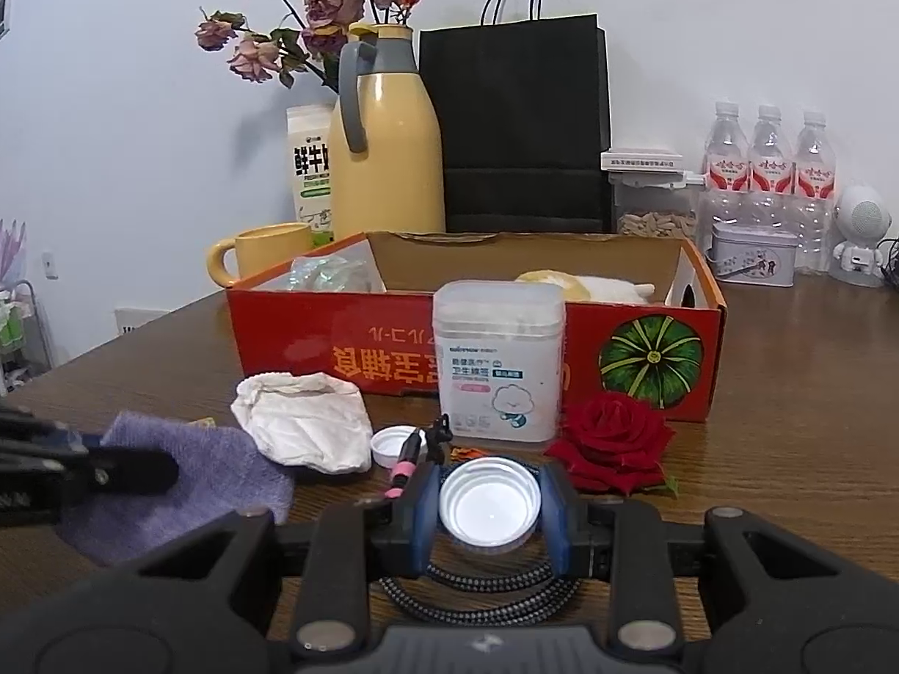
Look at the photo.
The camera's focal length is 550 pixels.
Which side edge of the image, left or right, would the crumpled white bag at (x=304, y=418) reach if pushed sideways along the longest route out?
Right.
Is the crumpled white bag at (x=304, y=418)'s pixel x-coordinate less than half the image width?
Yes.
If the gripper ignored the item closer to the image's top edge, which of the yellow jug or the white round lid would it pick?
The white round lid.
Suppose the white round lid and the yellow jug were shifted, keeping their distances from the camera, so it looked straight through both. Which would be in front, the yellow jug or the white round lid?
The white round lid.
